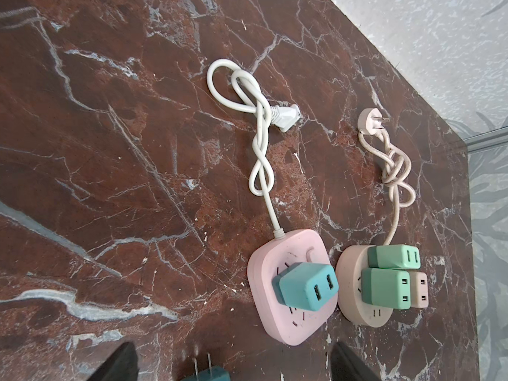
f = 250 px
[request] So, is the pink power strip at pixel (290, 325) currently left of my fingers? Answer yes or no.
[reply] no
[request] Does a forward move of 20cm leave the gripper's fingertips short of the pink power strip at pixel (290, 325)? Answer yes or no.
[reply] no
